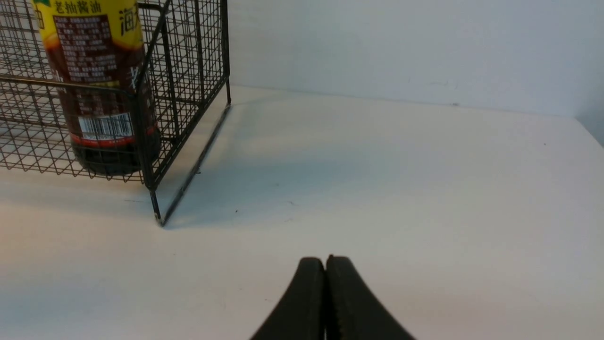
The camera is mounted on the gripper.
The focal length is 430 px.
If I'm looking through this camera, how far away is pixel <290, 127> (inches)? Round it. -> 19 in
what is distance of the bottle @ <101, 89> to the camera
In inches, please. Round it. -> 11 in
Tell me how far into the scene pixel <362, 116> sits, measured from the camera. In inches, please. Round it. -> 21 in
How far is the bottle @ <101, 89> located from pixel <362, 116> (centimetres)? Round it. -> 32 cm
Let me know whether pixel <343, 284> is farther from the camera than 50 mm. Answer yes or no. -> yes
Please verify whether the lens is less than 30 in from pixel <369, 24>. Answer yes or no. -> yes
